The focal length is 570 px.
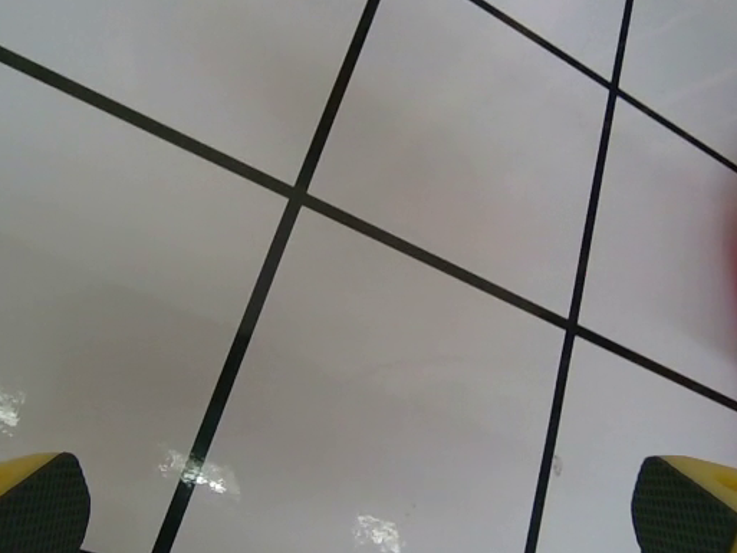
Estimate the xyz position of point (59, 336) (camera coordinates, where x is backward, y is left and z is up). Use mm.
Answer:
(-127, 70, -14)

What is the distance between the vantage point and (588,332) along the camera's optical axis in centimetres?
19.1

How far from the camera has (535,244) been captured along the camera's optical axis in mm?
189

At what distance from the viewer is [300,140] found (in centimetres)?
16.2

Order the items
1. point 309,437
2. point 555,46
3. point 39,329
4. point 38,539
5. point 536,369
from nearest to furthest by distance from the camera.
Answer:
point 38,539 < point 39,329 < point 309,437 < point 536,369 < point 555,46

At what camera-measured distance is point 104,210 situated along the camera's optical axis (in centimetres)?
13.6

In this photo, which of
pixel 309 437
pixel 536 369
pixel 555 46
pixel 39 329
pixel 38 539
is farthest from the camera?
pixel 555 46

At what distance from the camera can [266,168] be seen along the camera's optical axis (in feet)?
0.512

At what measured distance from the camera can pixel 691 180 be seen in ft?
0.753

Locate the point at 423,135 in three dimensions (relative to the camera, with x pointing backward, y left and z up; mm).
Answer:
(-180, -17, 45)

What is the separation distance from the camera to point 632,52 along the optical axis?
231mm

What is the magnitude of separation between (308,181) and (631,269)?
0.122 meters

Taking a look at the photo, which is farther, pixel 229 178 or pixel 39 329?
pixel 229 178

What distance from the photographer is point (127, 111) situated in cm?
14.4

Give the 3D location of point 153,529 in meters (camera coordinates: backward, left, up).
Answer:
(-0.127, 0.049, -0.057)

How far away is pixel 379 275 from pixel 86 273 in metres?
0.077

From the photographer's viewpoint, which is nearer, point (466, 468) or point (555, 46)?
point (466, 468)

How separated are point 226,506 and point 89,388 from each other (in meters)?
0.042

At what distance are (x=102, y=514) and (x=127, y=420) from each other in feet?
0.068

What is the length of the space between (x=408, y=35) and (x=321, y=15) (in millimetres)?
31

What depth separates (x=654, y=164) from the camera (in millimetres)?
222

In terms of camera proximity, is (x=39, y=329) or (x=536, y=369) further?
(x=536, y=369)

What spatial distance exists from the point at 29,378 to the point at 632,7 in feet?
0.841
